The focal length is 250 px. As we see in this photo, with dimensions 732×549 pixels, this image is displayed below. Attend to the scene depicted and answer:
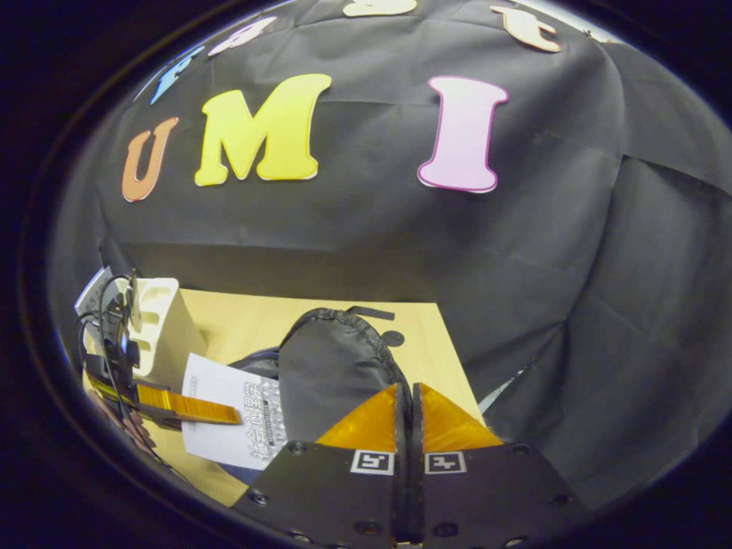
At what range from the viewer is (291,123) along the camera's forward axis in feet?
1.460

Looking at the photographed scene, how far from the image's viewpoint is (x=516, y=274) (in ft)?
1.877

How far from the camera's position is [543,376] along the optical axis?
0.630 m

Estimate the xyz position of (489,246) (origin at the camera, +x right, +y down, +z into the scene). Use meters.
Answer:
(0.293, -0.083, 0.552)

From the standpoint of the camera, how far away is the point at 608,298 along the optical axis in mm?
430

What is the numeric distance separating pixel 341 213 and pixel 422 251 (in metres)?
0.214

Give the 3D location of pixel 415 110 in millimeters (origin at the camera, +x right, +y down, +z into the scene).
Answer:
(83, -389, 411)

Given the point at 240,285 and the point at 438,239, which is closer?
the point at 438,239

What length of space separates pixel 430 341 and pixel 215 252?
65.0 cm

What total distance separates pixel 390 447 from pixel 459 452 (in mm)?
26

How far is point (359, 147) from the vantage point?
0.466 m

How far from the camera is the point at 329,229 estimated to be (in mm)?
568

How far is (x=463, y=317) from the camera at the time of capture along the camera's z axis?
679 mm

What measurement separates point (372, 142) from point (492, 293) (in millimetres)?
524

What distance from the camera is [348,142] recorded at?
0.463m

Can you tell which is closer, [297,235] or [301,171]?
[301,171]

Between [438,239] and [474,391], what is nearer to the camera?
[438,239]

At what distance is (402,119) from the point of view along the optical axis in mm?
424

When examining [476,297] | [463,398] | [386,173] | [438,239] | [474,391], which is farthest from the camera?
[474,391]

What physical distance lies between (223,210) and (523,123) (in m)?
0.756

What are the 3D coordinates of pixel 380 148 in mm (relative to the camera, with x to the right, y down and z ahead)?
(18, -298, 463)

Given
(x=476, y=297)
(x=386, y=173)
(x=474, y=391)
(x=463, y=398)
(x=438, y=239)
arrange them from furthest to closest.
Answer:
(x=474, y=391)
(x=476, y=297)
(x=438, y=239)
(x=386, y=173)
(x=463, y=398)

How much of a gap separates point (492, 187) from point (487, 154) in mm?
85
